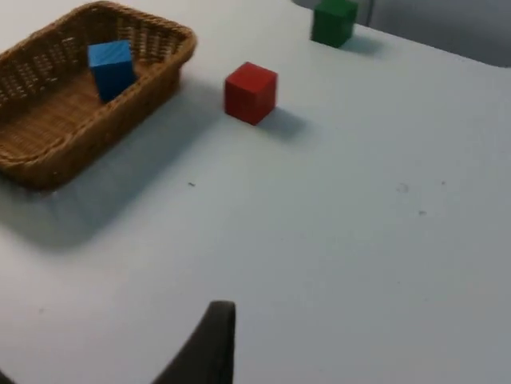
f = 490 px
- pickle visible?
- No
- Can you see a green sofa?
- No
- Find a blue cube and give the pixel. Write 'n/a' for anything that's not in the picture.
- <110, 67>
- How far off is the basket at <152, 76> from whoever took this picture? Give it in cm. Write 'n/a' for anything that's not in the picture.
- I'd say 57.7 cm.
- At which pixel can you see the red cube, and how far away, in cm? Write 'n/a' for anything that's not in the picture.
- <251, 94>, 58.5 cm
